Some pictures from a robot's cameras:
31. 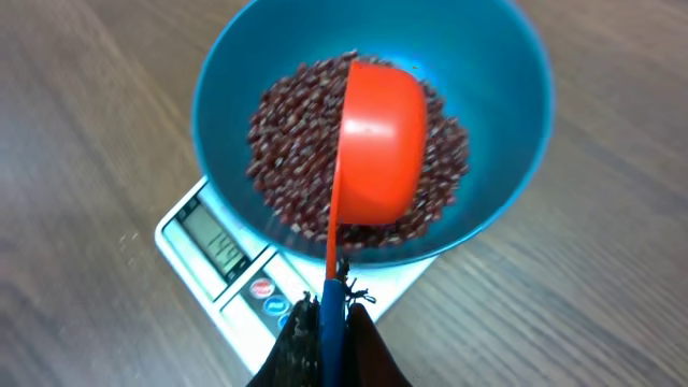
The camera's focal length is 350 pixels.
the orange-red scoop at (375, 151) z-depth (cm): 13.1
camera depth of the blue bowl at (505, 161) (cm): 17.2
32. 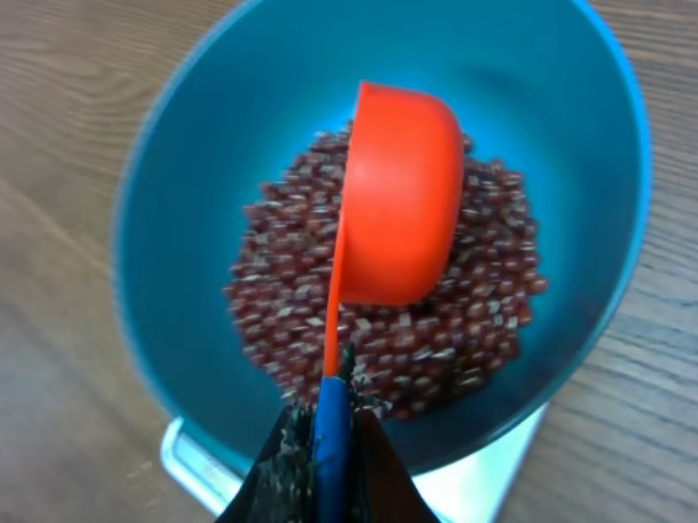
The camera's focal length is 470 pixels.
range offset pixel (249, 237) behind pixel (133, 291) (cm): 4.3
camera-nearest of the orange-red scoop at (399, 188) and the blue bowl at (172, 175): orange-red scoop
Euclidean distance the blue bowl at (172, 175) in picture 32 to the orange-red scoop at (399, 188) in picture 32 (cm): 11.4
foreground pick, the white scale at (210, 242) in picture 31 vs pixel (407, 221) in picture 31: pixel (407, 221) in picture 31
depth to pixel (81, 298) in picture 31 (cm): 25.5
